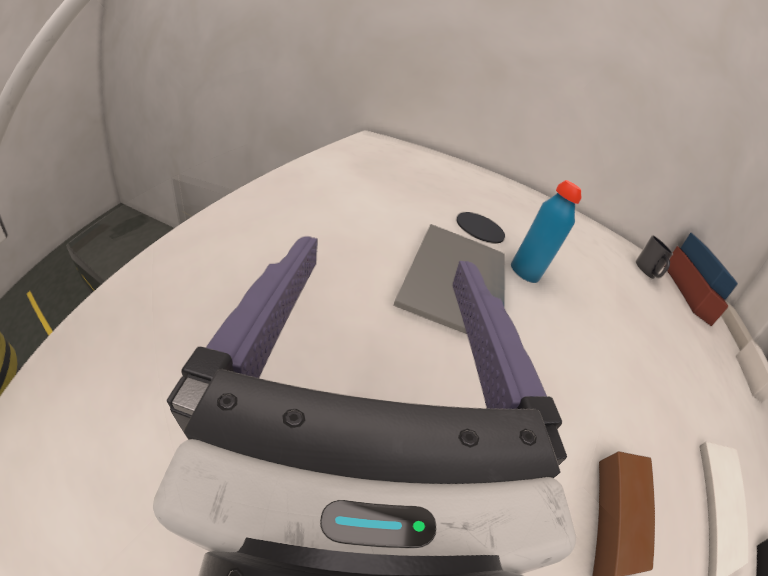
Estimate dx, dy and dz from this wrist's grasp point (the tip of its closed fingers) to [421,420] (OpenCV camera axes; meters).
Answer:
(0.006, 0.043, -0.109)

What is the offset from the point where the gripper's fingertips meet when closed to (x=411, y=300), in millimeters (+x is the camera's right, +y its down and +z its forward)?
(26, 28, 132)

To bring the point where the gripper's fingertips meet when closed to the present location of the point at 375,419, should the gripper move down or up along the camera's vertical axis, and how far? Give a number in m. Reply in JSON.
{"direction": "down", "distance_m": 0.042}

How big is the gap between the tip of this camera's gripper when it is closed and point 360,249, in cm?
19.6

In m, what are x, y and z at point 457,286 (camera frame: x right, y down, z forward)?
(0.040, -0.001, 0.159)

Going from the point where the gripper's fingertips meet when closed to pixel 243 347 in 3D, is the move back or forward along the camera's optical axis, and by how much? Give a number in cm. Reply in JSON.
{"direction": "back", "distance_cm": 8.6}

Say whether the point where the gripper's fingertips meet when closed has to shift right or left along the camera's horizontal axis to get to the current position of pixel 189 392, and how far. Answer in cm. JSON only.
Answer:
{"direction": "left", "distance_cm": 5.2}

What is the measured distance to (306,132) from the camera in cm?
87.7

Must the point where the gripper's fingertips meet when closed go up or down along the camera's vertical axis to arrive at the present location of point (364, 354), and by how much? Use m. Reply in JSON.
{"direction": "down", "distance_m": 0.072}

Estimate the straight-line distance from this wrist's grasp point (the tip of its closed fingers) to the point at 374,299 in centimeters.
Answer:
13.7

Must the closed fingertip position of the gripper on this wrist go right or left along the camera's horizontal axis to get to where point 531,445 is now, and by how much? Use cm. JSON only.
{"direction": "right", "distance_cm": 3.2}

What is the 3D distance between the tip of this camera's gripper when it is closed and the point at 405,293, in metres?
0.141

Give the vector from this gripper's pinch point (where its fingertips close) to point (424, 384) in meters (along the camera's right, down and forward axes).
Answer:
(0.033, 0.097, 0.072)

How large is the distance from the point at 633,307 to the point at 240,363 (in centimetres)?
61.8

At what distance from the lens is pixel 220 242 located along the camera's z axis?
316mm

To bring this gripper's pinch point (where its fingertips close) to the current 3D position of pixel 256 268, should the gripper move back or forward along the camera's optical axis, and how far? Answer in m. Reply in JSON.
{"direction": "forward", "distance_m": 0.130}

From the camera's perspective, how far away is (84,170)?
3.647ft

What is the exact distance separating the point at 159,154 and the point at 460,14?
4.991 feet

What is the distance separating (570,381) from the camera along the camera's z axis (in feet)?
0.880

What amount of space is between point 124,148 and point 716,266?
109.35 inches
